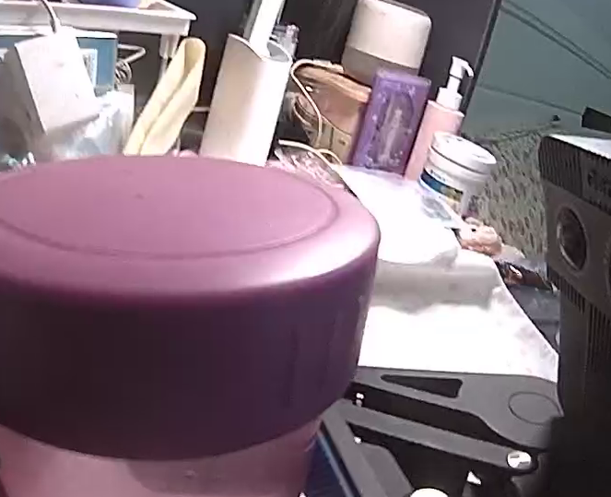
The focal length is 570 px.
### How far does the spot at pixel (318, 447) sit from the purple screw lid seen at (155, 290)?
Best guess: 5.9 cm.

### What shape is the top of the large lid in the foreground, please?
Round, like a disc.

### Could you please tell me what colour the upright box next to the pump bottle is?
The upright box next to the pump bottle is purple.

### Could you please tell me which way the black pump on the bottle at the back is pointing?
The pump is white, not black.

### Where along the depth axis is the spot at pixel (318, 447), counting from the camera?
Approximately 10.4 cm.

